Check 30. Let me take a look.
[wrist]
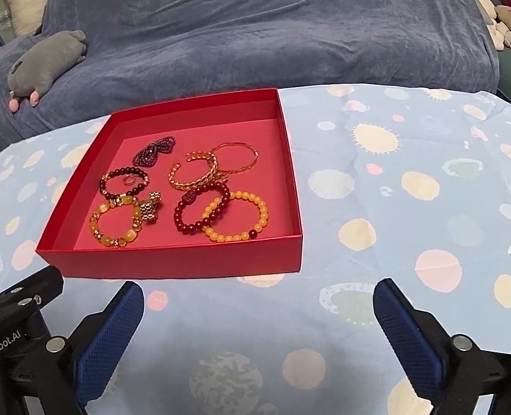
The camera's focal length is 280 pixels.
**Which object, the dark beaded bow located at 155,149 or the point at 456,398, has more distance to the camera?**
The dark beaded bow located at 155,149

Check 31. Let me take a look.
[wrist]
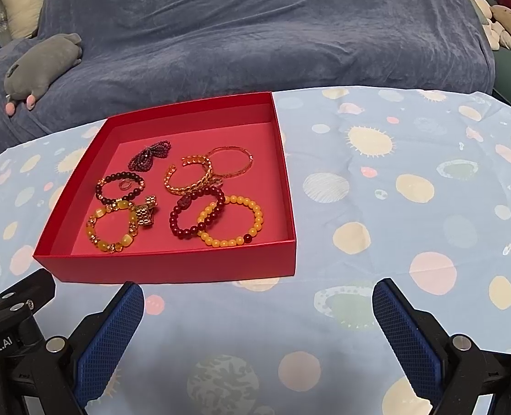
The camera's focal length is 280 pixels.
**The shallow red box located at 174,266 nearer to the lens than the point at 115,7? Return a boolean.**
True

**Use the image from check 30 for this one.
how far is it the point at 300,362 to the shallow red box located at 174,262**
4.7 inches

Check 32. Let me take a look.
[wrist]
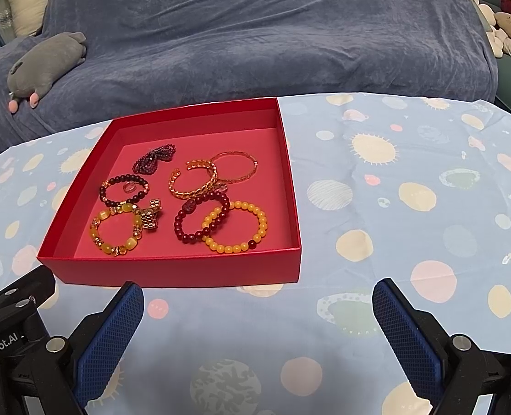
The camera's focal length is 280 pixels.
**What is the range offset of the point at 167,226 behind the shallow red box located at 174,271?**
2.9 inches

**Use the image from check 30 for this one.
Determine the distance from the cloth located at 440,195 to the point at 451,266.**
3.5 inches

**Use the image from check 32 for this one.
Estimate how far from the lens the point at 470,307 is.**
7.3 inches

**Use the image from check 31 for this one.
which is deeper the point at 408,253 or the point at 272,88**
The point at 272,88

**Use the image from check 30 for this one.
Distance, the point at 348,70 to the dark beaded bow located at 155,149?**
27.7 inches

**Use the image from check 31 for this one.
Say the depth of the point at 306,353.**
7.2 inches

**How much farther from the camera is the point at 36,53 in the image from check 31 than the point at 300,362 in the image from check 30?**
24.1 inches

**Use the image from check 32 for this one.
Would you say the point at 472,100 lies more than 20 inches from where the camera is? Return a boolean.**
True

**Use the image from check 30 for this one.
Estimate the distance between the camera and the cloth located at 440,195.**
10.3 inches

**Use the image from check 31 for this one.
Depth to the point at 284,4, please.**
36.8 inches

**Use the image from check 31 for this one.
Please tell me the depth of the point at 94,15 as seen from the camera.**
39.6 inches

